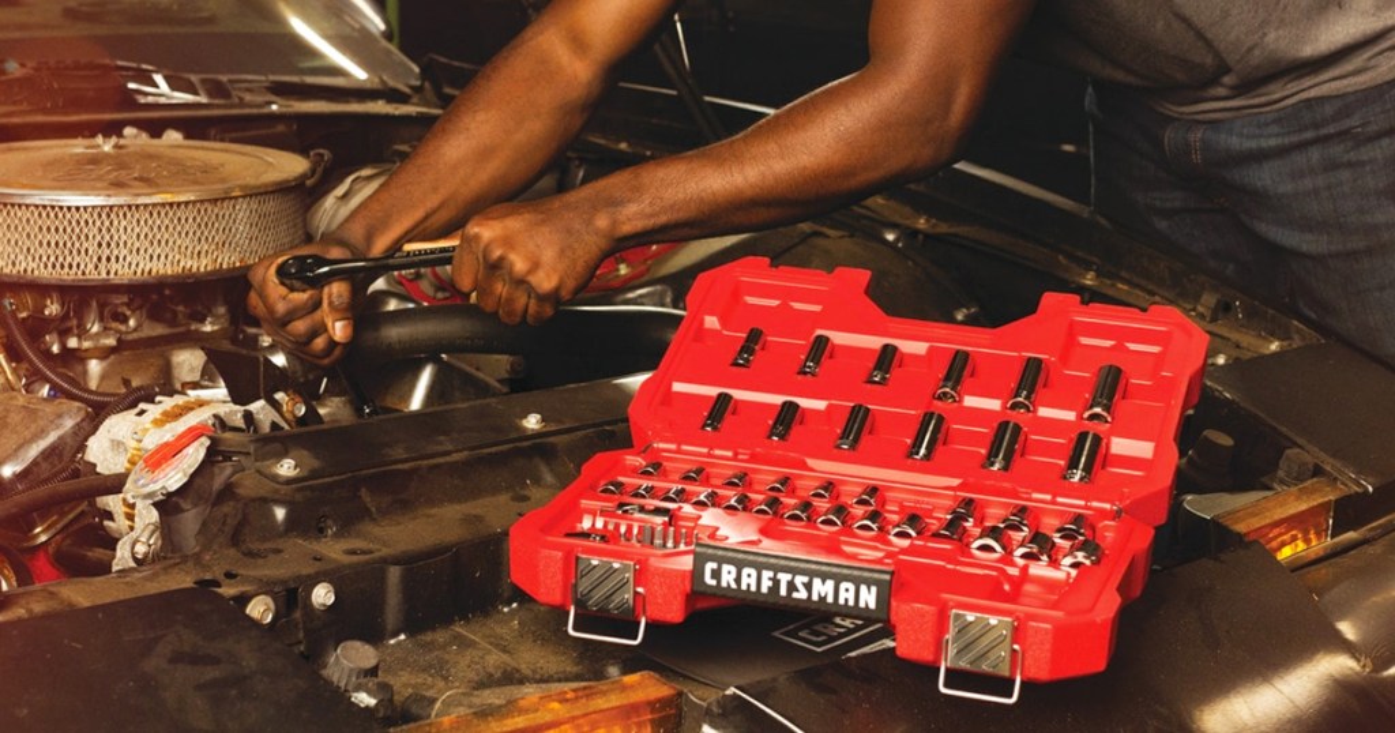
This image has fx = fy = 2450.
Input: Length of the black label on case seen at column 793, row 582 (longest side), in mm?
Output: 107 mm
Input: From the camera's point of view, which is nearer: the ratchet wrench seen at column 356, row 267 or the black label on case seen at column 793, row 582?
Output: The black label on case
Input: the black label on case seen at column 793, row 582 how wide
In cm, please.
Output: 2.7 cm
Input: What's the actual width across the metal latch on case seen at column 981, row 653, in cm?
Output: 4.9 cm
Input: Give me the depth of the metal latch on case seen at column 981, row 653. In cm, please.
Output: 128.6 cm
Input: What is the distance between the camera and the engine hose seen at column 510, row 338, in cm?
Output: 189.9 cm
